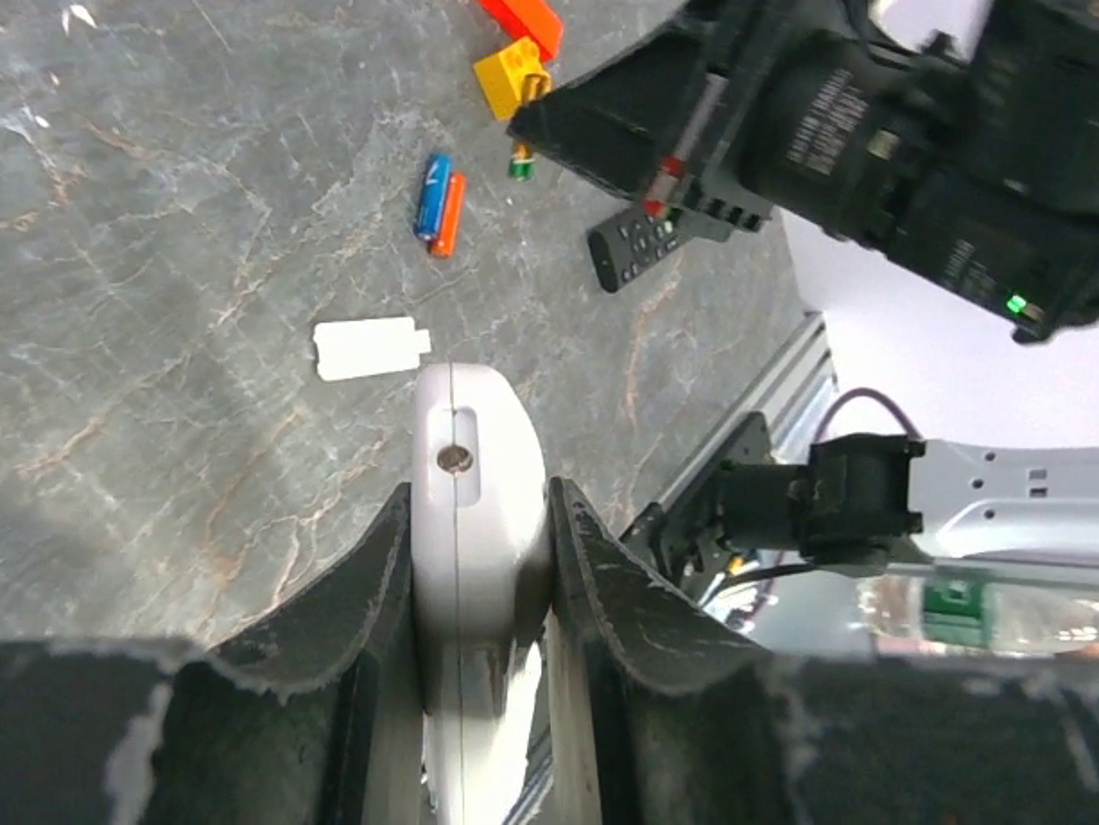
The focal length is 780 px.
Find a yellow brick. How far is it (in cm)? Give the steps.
Location: (510, 63)
Endpoints: (485, 94), (542, 64)
Apparent size = sqrt((542 - 485)**2 + (94 - 64)**2) = 64 px
Actual size ~ 3.5 cm
Depth = focal length * actual size / apparent size = 780 * 3.5 / 64 = 42.7 cm
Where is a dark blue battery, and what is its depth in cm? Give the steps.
Location: (436, 180)
Endpoints: (425, 239), (441, 154)
Apparent size = sqrt((441 - 425)**2 + (239 - 154)**2) = 86 px
Actual size ~ 4.3 cm
Depth = focal length * actual size / apparent size = 780 * 4.3 / 86 = 39.0 cm
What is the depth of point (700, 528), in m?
0.548
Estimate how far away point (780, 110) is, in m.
0.243
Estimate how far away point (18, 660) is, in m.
0.034
